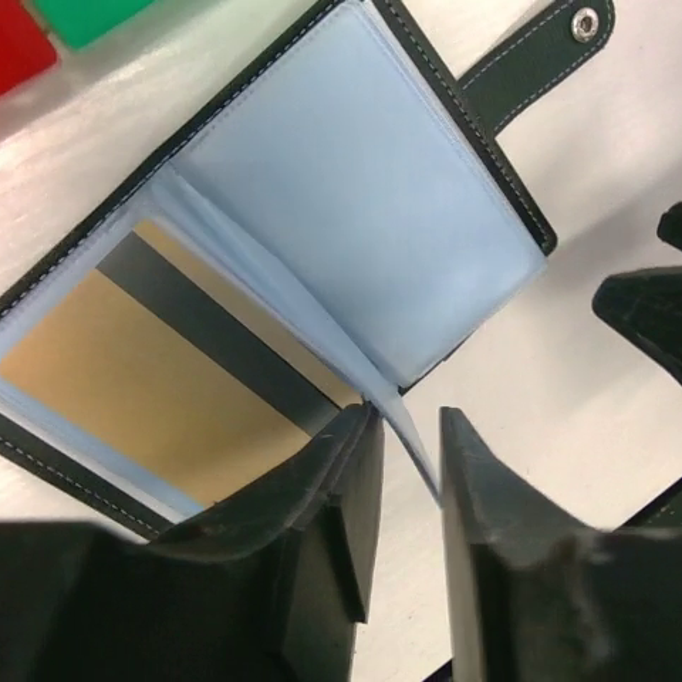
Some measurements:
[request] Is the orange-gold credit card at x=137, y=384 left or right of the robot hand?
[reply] Should be left.
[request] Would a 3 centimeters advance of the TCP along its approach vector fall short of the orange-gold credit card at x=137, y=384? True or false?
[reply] False
